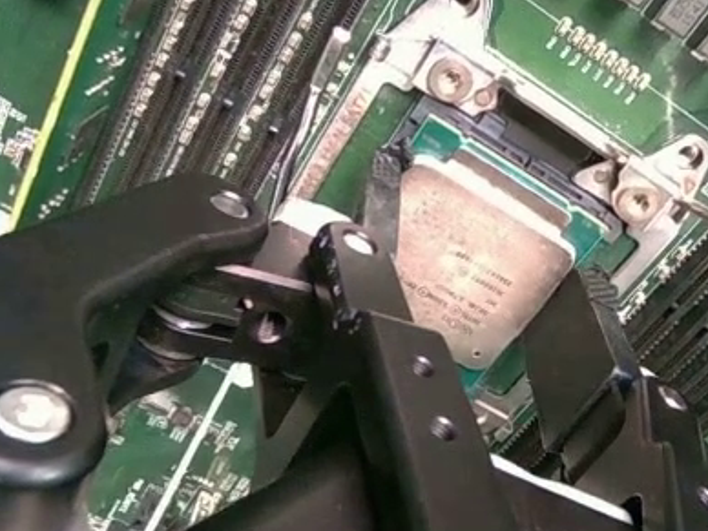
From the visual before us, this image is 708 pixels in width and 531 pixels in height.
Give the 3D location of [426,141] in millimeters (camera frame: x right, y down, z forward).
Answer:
(15, -25, 145)

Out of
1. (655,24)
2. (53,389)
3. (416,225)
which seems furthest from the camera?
(416,225)

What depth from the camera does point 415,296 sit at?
0.16 metres

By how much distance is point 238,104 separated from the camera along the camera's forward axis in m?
0.15

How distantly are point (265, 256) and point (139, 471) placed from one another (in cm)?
11.9

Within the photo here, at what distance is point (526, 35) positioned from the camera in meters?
0.14

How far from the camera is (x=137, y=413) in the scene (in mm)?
196

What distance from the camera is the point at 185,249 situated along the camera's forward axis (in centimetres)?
9.7

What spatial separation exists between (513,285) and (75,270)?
0.10 meters

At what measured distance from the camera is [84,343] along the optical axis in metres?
0.07

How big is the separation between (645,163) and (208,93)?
0.09m

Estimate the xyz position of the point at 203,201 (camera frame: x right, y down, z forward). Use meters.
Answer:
(-0.022, -0.009, 0.108)

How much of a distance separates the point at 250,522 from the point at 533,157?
4.10 inches

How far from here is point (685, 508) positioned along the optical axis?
86 mm

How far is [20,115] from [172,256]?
0.276 ft

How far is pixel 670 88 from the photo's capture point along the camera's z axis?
13.8 centimetres

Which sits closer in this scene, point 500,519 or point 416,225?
point 500,519

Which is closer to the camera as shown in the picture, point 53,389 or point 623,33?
point 53,389

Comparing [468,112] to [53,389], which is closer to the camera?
[53,389]

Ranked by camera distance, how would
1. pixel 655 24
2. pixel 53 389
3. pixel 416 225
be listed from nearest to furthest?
pixel 53 389, pixel 655 24, pixel 416 225

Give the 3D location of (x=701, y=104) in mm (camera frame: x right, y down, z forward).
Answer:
(69, -32, 138)

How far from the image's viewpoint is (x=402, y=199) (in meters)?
0.15
